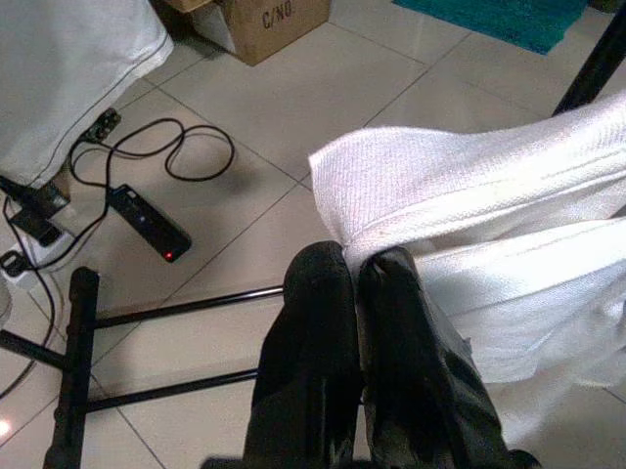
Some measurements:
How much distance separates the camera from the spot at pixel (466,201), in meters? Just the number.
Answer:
0.079
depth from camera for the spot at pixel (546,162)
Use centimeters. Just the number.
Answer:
7.9
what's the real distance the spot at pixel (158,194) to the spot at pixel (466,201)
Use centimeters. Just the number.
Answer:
93.4
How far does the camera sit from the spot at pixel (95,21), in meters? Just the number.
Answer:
0.379
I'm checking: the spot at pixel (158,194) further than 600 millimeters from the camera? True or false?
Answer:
True.
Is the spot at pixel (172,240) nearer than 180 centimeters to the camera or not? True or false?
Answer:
True.
